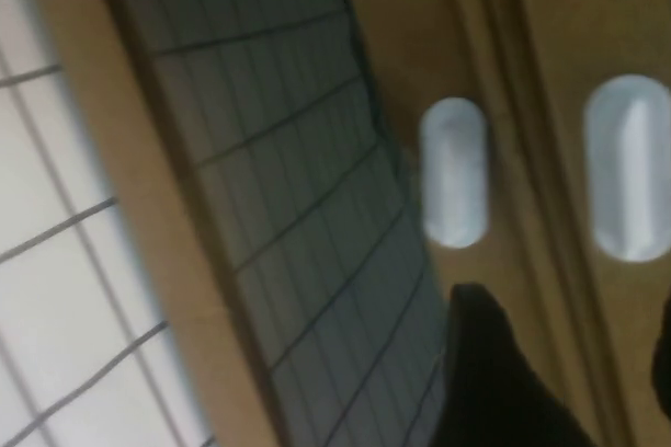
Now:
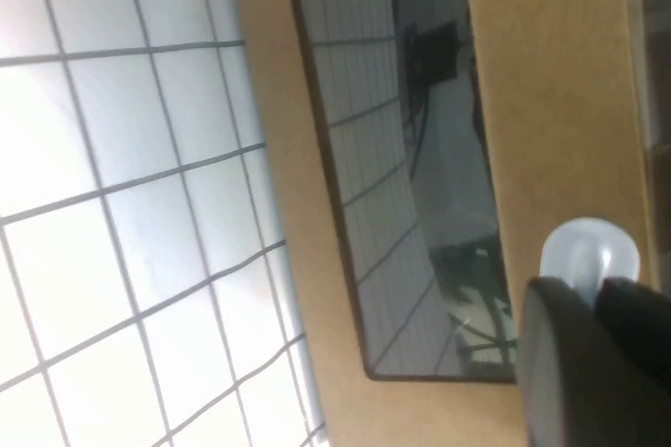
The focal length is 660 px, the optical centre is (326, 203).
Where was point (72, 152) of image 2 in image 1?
out of view
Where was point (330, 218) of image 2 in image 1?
[209, 291]
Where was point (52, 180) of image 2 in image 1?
out of view
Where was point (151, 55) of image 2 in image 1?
out of view
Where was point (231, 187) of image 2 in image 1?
[66, 274]
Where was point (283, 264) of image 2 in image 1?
[170, 349]
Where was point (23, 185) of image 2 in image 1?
out of view
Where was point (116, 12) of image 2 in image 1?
out of view
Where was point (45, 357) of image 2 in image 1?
out of view
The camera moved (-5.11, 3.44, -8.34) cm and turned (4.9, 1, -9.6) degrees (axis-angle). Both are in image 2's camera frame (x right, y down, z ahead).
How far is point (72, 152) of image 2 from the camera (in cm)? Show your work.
In image 1: out of view, so can't triangulate
Depth ~ 23.4 cm
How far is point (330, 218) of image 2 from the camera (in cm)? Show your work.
In image 1: (209, 291)
Lens distortion: small
Without the rotation = (209, 291) rotated by (-4.9, -1, 9.6) degrees = (177, 327)
Parallax in x = 177 - 330 = -153 px
Pixels from centre = 177 - 326 = -149 px
Depth = (focal length * move right - pixels from centre * move ahead) / parallax = (660 * (-5.11) - (-149) * (-8.34)) / (-153) = (-3372.6 - 1242.66) / (-153) = -4615.26 / (-153) = 30.2 cm
